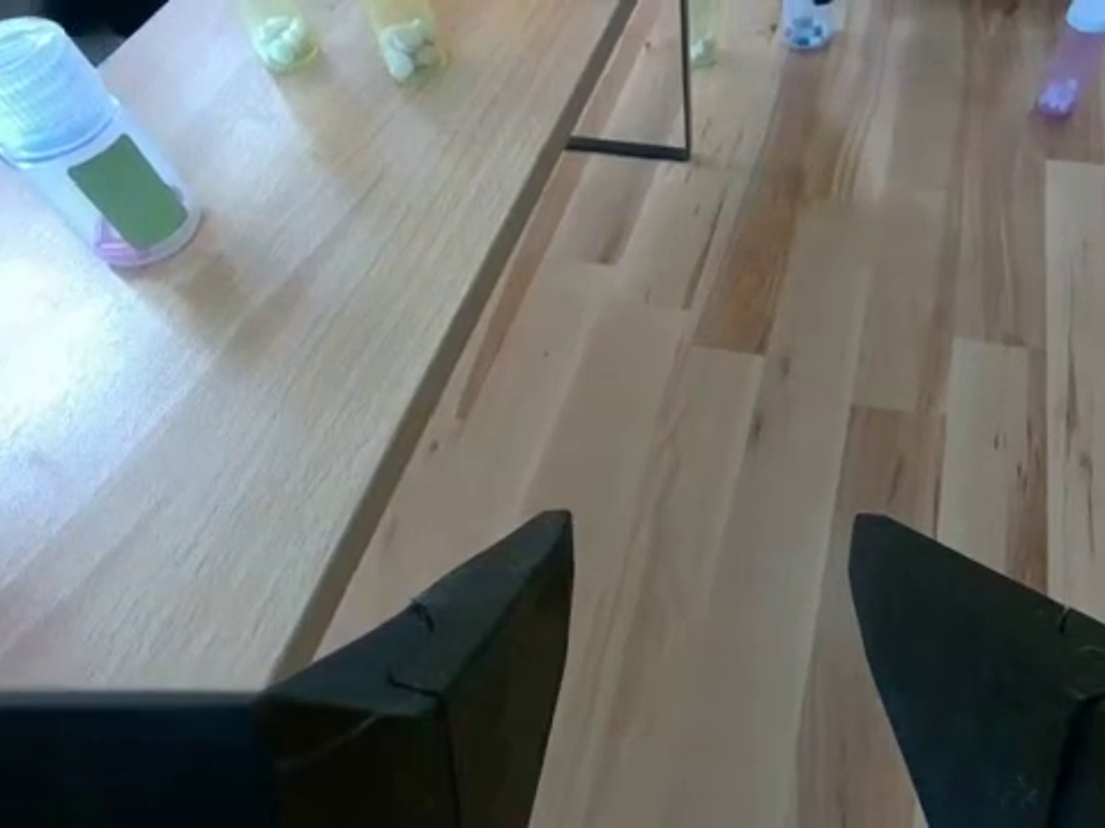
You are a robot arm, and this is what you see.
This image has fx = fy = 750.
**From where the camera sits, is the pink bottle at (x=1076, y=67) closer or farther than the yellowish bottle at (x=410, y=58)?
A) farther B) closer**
A

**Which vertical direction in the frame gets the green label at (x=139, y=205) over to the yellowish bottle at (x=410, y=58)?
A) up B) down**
A

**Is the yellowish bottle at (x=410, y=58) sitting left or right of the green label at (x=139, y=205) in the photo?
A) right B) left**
A

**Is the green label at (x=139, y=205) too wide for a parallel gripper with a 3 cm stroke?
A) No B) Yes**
A

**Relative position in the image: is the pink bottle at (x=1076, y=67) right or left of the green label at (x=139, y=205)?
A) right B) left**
A

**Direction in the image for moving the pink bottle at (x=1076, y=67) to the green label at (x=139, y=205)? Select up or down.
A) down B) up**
A

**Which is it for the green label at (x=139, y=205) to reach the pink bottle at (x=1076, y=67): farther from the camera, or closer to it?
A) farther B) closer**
A

